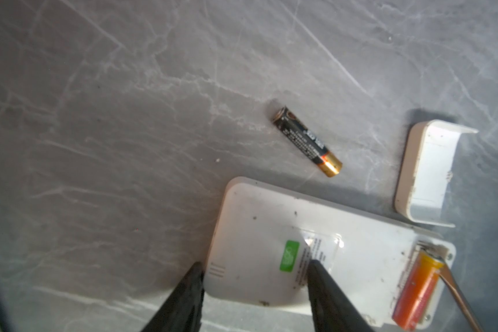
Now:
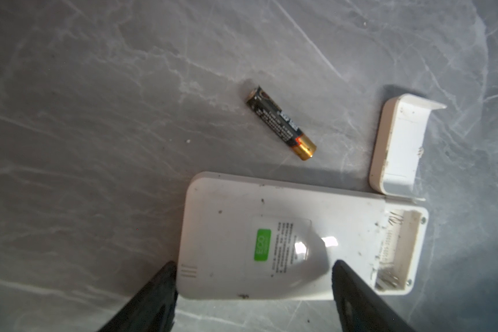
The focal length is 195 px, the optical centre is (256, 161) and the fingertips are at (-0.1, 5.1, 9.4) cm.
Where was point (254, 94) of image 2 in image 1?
[281, 115]
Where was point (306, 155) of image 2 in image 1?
[332, 172]
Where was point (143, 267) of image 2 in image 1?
[175, 279]
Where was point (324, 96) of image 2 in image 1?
[349, 112]
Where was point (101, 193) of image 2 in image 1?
[139, 211]
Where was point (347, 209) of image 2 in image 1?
[375, 234]
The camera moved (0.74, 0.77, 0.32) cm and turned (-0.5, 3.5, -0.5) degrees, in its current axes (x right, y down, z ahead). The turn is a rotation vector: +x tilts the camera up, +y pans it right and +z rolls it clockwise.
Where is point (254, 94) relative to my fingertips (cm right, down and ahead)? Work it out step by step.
In image 1: (281, 115)
Lens distortion: small, but non-square pixels can throw off triangulation
Estimated depth ≈ 9.2 cm
Right of the camera ≈ -0.1 cm
Down from the camera ≈ -3.0 cm
Offset = (right, down, depth) - fingertips = (-0.1, -3.0, 9.2) - (-0.1, 5.1, 9.4) = (0.0, -8.1, -0.2) cm
Would the fingertips close on that exact spot? no
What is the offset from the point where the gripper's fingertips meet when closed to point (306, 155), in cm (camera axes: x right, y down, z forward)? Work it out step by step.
In image 1: (332, 172)
Lens distortion: small, but non-square pixels can throw off triangulation
Estimated depth ≈ 10.3 cm
Right of the camera = (x - centre x) × depth / focal length = (306 - 256) × 10.3 / 195 = 2.6 cm
Down from the camera = (y - centre y) × depth / focal length = (155 - 161) × 10.3 / 195 = -0.3 cm
Offset = (right, down, depth) - fingertips = (2.6, -0.3, 10.3) - (-0.1, 5.1, 9.4) = (2.7, -5.4, 0.9) cm
Would the fingertips close on that exact spot? no
